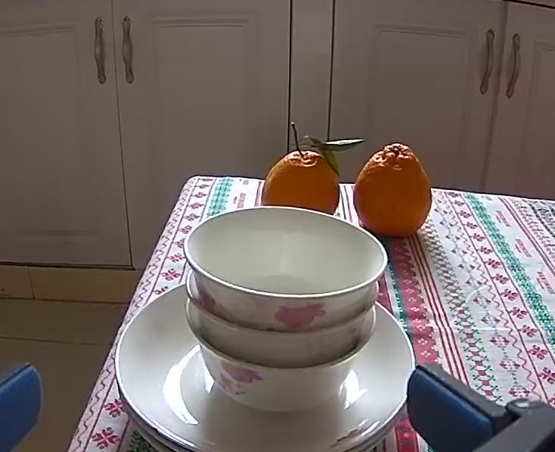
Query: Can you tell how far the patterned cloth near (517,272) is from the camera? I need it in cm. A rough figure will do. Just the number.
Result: 53
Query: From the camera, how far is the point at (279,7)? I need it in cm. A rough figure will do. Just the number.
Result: 111
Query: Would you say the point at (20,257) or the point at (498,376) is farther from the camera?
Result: point at (20,257)
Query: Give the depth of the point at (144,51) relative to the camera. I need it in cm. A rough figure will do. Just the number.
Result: 114
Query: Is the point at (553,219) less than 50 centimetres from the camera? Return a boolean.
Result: false
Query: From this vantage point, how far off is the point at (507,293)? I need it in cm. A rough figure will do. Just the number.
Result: 50
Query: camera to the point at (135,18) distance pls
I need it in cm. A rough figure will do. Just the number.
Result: 110
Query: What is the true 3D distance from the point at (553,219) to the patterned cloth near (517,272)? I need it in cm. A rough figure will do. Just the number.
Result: 17
